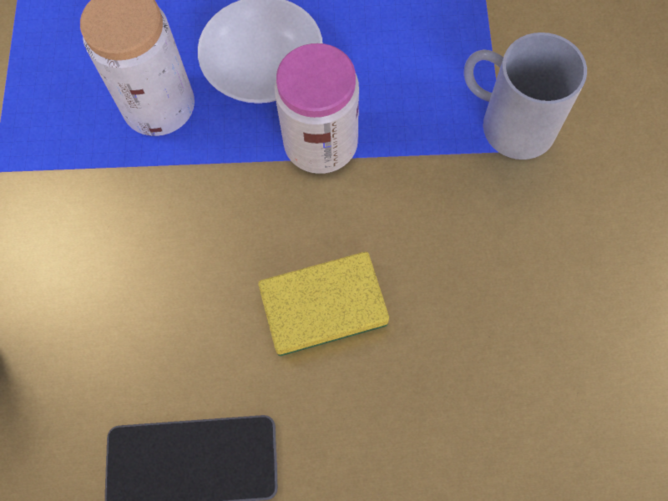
Query: Please verify whether the lens is less than 140cm from the bowl at (252, 46). Format: JSON
Result: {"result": true}
Query: Straight-line distance, the phone at (193, 460) to the jar at (318, 107)? Report lengths in centimetres. Format: JSON
Result: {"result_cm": 34.5}
Query: What depth would a depth sensor at the camera report for the jar at (318, 107)? Report lengths in centimetres. Format: JSON
Result: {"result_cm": 68.3}
Query: please estimate depth for the mug at (536, 78)
Report lengths in centimetres. Format: JSON
Result: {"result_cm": 79.1}
Query: How far does the camera sit from the phone at (193, 460)? Report lengths in centimetres. Format: JSON
Result: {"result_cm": 69.5}
Query: dist point (308, 210) to point (483, 83)? Report lengths in centimetres. Format: JSON
Result: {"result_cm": 24.6}
